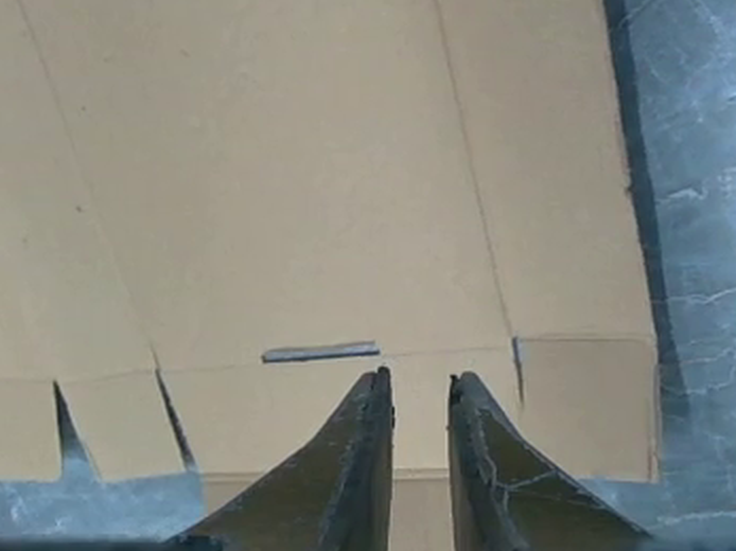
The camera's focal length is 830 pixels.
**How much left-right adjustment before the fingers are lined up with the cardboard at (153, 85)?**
The lateral shift required before the jaws line up with the cardboard at (153, 85) is 11.2 cm to the left.

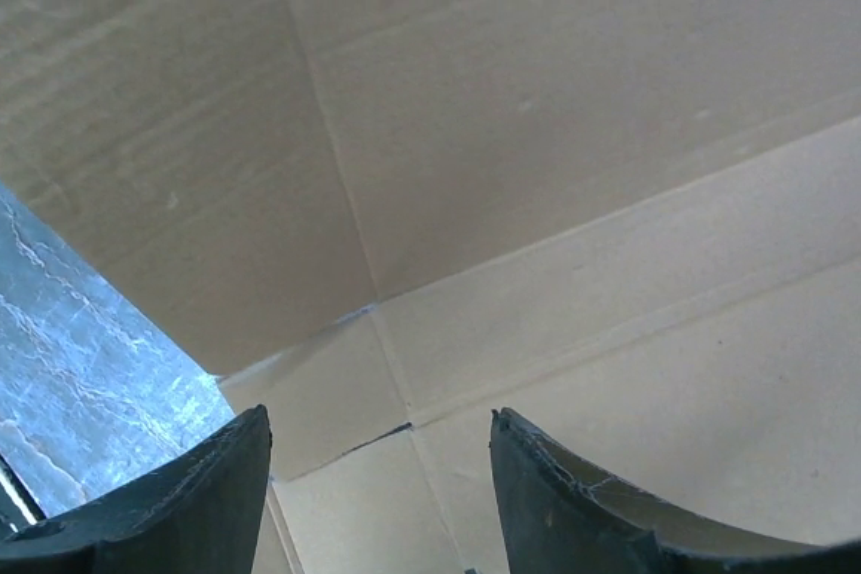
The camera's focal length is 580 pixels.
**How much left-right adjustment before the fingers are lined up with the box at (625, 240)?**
The lateral shift required before the jaws line up with the box at (625, 240) is 10.0 cm to the right.

